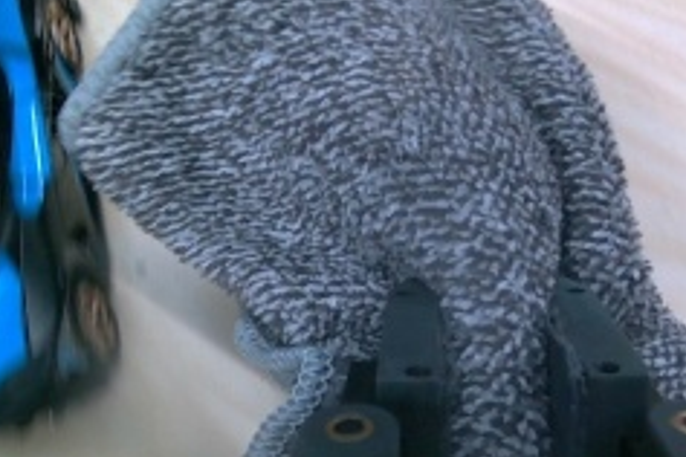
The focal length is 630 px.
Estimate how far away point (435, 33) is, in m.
0.099
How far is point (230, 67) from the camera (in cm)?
9.7
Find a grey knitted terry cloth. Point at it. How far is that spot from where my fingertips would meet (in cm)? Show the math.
Where the fingertips would meet: at (480, 325), depth ≈ 11.2 cm
Grey knitted terry cloth: at (334, 120), depth ≈ 9.6 cm
Ahead = object depth − fingertip depth = 9.6 − 11.2 = -1.6 cm
Right of the fingertips ≈ -2.3 cm
Down from the fingertips ≈ -3.2 cm
Distance = √(ahead² + right² + down²) = √((-1.6)² + (-2.3)² + (-3.2)²) = 4.3 cm
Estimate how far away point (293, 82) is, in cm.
9.7
